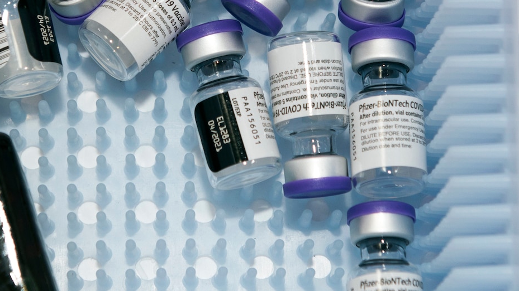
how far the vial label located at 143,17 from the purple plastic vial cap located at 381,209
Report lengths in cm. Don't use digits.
Seven centimetres
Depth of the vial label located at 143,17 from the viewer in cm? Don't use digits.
Thirty-one centimetres
